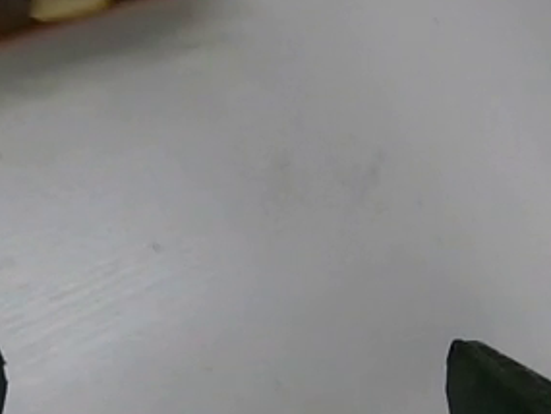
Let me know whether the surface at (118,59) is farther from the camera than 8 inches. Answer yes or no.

yes

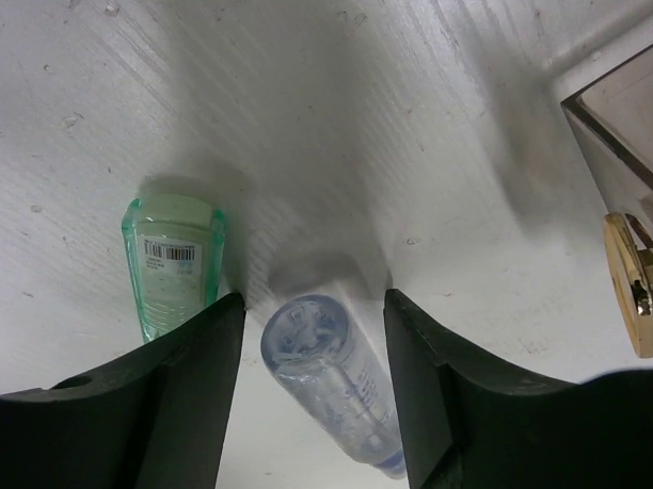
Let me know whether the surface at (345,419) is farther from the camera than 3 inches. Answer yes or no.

yes

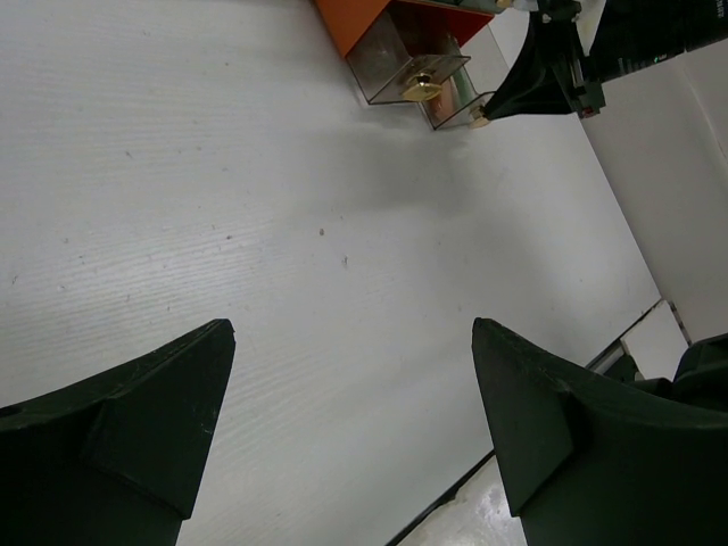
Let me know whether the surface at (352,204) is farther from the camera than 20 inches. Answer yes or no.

no

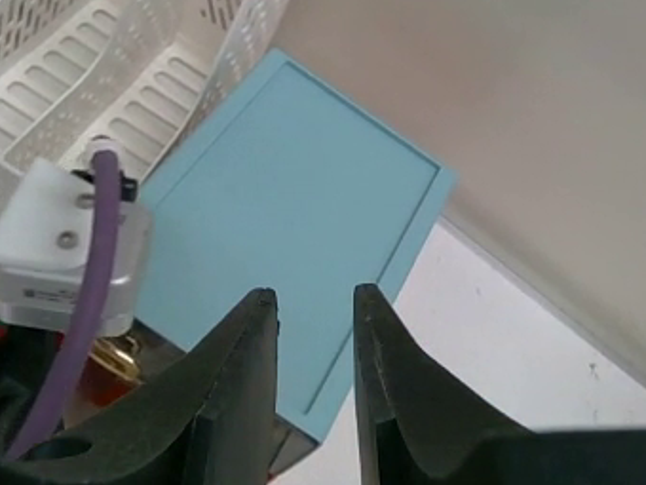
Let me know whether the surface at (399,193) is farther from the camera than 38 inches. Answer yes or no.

no

